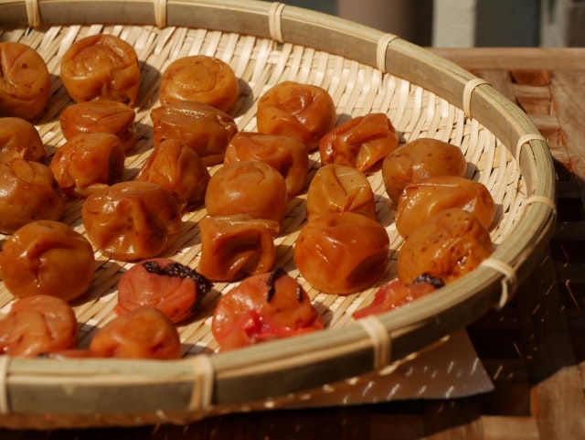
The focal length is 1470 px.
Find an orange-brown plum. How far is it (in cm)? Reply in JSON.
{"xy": [263, 311], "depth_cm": 54.8}
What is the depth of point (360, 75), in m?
0.726
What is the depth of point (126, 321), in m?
0.523
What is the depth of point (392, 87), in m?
0.716
